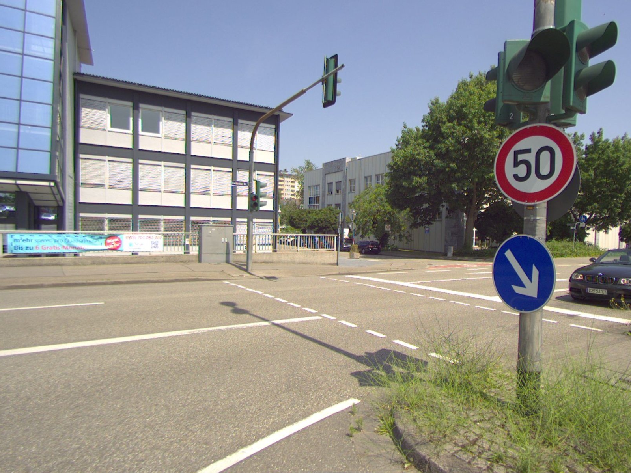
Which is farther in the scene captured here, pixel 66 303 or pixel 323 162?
pixel 323 162

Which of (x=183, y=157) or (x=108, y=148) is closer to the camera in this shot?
(x=108, y=148)

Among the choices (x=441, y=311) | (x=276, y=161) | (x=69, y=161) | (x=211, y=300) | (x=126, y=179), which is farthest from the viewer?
(x=276, y=161)

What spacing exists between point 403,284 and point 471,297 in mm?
2676

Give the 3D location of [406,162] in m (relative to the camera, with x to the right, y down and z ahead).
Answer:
(7.43, -5.81, 31.17)

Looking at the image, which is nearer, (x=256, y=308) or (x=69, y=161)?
(x=256, y=308)

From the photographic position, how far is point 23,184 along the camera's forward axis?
1842 cm

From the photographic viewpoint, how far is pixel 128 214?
86.8 ft

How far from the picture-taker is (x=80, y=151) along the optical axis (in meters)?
25.2

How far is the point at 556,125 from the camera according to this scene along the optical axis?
2910 millimetres

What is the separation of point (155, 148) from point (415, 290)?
889 inches

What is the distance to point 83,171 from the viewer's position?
2535cm

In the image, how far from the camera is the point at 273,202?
30732mm

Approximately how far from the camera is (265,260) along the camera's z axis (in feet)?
61.0

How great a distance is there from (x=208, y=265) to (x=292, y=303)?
26.4 feet

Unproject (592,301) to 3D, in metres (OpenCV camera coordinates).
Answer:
(6.70, 1.51, 8.92)

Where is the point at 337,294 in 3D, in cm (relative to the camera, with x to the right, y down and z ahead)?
(58, 142, 987)

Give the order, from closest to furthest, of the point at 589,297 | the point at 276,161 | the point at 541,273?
the point at 541,273 < the point at 589,297 < the point at 276,161

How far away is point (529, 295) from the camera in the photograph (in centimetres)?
286

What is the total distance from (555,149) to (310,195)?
246ft

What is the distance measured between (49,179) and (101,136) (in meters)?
8.07

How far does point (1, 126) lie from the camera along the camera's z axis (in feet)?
67.0

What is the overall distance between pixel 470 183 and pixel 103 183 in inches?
1005
